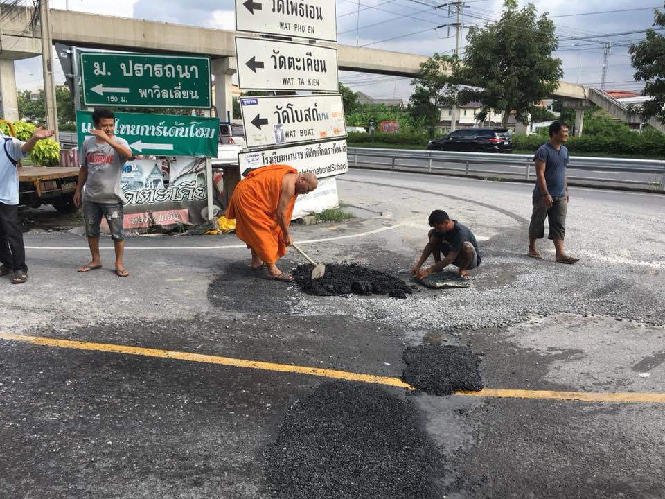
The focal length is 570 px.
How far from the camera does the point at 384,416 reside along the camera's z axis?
3539mm

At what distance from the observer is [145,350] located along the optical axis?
436 cm

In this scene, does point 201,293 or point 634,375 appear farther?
point 201,293

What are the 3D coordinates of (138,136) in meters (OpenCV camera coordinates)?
(-3.05, -1.78, 9.04)

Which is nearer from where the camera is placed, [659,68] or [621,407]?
[621,407]

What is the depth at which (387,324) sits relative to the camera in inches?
205

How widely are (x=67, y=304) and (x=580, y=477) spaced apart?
14.5 ft

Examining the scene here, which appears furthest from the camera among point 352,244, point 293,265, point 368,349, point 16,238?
point 352,244

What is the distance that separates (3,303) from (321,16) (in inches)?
292

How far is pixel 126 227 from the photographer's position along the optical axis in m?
8.95

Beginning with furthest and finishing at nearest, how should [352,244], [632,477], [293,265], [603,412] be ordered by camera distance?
[352,244], [293,265], [603,412], [632,477]

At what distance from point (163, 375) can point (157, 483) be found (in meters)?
1.21

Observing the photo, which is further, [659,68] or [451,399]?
[659,68]

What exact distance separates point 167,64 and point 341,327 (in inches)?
251

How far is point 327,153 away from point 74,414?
8045mm

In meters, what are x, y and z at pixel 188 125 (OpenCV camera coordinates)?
(-2.30, -1.99, 9.20)

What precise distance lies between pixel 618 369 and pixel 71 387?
392cm

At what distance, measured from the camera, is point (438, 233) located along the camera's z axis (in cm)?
634

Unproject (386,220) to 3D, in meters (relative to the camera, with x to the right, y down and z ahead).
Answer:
(1.00, -0.54, 10.73)

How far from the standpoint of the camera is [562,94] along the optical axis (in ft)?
193

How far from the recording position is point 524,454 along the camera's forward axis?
10.5 ft

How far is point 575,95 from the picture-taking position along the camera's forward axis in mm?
61594

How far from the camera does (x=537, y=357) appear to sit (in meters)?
4.55
